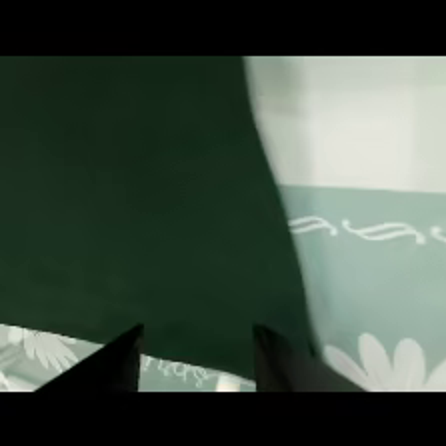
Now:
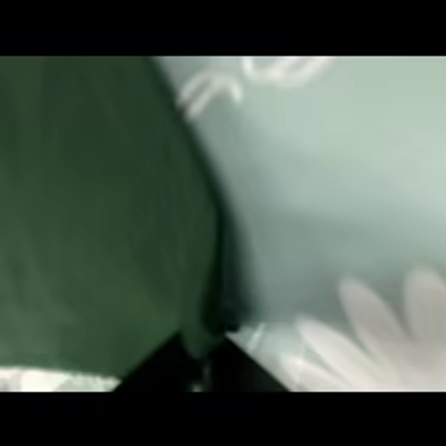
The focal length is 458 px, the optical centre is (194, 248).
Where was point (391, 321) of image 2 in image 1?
[379, 346]
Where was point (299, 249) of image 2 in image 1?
[336, 299]
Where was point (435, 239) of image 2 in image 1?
[416, 311]
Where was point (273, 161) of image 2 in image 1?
[338, 252]
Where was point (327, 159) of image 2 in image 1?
[370, 260]
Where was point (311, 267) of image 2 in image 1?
[340, 309]
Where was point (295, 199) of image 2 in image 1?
[344, 273]
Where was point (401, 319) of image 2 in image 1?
[385, 346]
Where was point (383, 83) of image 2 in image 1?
[411, 236]
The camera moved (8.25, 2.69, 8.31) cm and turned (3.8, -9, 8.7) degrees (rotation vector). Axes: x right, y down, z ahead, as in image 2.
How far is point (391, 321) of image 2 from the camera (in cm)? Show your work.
In image 1: (379, 346)
Lens distortion: small
Without the rotation = (379, 346) rotated by (-3.8, 9, -8.7) degrees = (490, 350)
Disparity in x = 490 − 391 = 99 px
Pixels from centre = 490 − 194 = 296 px
Depth = (focal length × move right − pixels from centre × move ahead) / disparity = (458 × 8.25 − 296 × 8.31) / 99 = (3778.5 − 2459.76) / 99 = 1318.74 / 99 = 13.3 cm
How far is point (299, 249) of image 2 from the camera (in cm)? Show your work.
In image 1: (336, 299)
Lens distortion: small
Without the rotation = (336, 299) rotated by (-3.8, 9, -8.7) degrees = (430, 305)
Disparity in x = 430 − 299 = 131 px
Pixels from centre = 430 − 194 = 236 px
Depth = (focal length × move right − pixels from centre × move ahead) / disparity = (458 × 8.25 − 236 × 8.31) / 131 = (3778.5 − 1961.16) / 131 = 1817.34 / 131 = 13.9 cm
